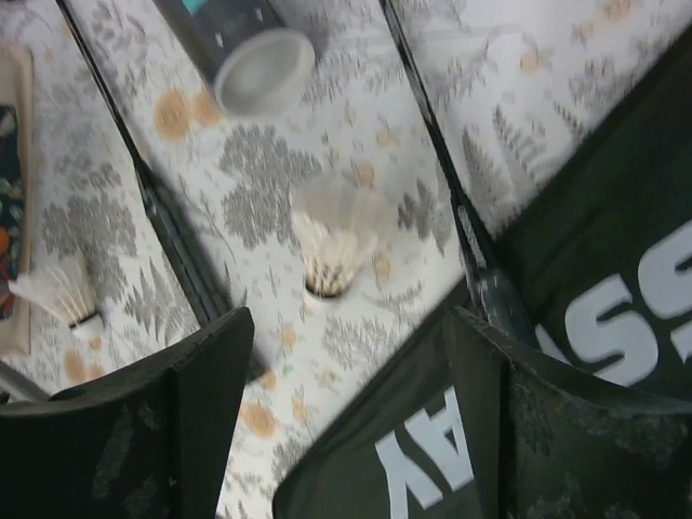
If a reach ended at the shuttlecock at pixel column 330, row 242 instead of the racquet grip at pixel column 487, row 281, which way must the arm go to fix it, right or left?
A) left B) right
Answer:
B
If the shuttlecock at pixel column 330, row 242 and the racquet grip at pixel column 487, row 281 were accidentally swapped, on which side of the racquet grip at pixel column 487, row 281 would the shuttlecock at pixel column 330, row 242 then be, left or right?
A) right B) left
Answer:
A
